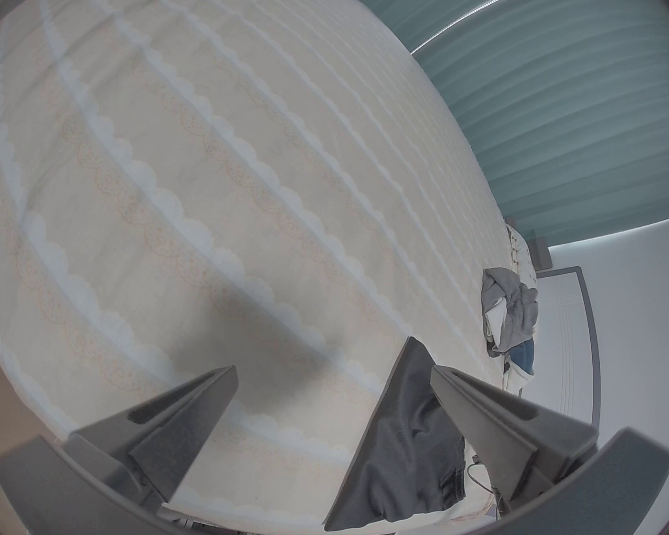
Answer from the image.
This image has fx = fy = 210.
Input: Depth estimate for the spot at pixel (300, 114), please. Give it in inches. Leave out the unit.
Output: 7.8
Input: Could you estimate how far the spot at pixel (352, 214) is from the camera (inches)? Leave out the unit.
Output: 8.6
Input: How far away from the viewer does the spot at pixel (340, 365) sit (inches)? Leave out the unit.
Output: 7.0
Input: closer to camera: the spot at pixel (449, 120) or the spot at pixel (441, 287)?
Output: spot at pixel (441, 287)
Input: what is distance of the spot at pixel (378, 412) to the camera
Give it in inches. Leave out the unit.
Output: 7.4
Input: distance camera the spot at pixel (482, 140)
Give it in inches. Leave out the unit.
Output: 42.9
Input: Report the point-to-point distance between the spot at pixel (482, 140) and the spot at pixel (340, 365). Give it in inches. Leave out the unit.
Output: 63.8
